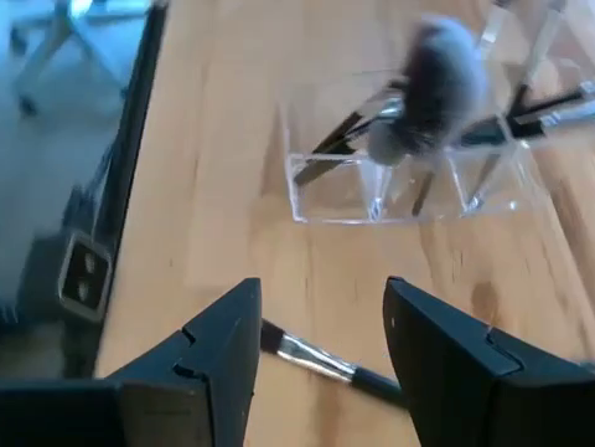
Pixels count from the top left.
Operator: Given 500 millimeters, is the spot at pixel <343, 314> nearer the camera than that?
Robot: yes
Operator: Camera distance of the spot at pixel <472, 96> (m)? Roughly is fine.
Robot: 0.17 meters
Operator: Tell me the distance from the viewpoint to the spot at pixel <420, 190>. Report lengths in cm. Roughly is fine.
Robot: 30 centimeters
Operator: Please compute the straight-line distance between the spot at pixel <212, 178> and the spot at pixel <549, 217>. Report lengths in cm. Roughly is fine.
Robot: 25 centimeters
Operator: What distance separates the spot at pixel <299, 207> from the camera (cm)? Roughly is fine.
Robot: 30 centimeters
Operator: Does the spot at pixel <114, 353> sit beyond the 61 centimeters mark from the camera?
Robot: no
